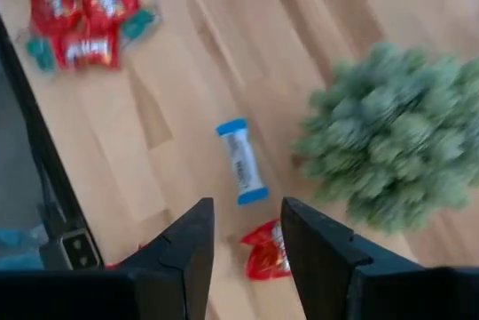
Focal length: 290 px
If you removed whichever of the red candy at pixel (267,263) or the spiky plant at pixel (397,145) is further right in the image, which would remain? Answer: The red candy.
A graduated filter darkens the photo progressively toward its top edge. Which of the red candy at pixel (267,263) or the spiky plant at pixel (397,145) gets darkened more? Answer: The spiky plant.
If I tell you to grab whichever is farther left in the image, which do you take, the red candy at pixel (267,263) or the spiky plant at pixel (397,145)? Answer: The red candy.
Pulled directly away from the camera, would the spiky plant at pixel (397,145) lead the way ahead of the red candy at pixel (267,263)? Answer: No.
